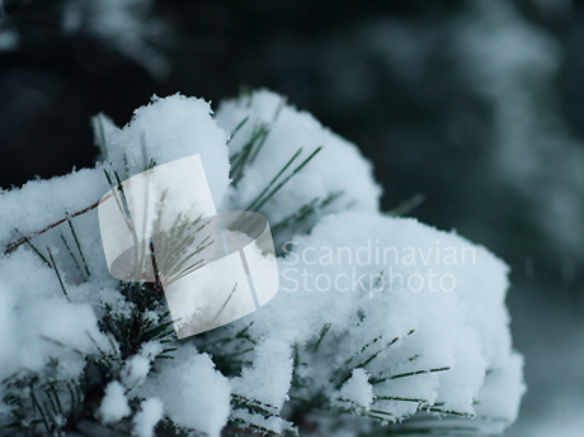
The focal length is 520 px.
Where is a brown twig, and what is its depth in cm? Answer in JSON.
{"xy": [49, 228], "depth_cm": 19.3}
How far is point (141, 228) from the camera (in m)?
0.178
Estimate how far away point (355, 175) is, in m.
0.274
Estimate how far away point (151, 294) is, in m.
0.191
